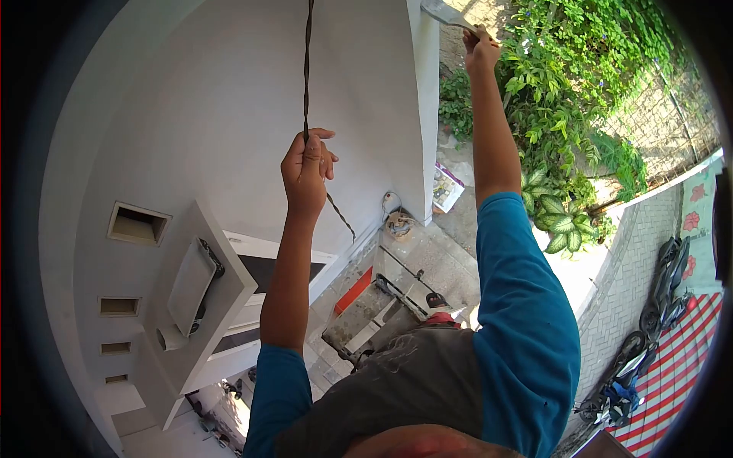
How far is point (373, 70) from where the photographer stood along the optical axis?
694mm

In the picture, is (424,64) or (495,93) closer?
(495,93)

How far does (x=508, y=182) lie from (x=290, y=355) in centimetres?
48.2

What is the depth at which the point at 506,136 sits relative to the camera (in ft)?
1.173

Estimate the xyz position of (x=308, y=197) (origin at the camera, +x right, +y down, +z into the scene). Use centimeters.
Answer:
(-8.5, -3.9, 30.1)

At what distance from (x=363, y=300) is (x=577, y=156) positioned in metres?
2.806

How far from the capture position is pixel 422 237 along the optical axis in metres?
2.564

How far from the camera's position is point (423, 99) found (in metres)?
0.678

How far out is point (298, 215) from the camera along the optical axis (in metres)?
0.314

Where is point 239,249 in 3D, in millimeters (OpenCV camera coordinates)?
(-615, 102, 957)

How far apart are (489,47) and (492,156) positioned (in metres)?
0.257

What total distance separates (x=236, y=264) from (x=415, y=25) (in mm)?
771

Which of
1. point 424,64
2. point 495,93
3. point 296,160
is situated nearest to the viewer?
point 296,160

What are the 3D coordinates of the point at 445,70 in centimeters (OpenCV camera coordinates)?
(90.5, -194.6, 235.1)

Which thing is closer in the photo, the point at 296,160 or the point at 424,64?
the point at 296,160

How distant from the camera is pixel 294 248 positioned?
1.096 feet

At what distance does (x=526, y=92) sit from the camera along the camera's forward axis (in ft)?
4.924

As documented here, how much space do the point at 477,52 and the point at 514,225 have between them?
37.0 centimetres

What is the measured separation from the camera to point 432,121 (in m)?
0.842

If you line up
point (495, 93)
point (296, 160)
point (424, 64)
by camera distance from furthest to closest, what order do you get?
1. point (424, 64)
2. point (495, 93)
3. point (296, 160)

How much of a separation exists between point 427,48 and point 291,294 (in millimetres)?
653

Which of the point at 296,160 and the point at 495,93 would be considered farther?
the point at 495,93

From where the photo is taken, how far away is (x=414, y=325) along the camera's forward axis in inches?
26.29
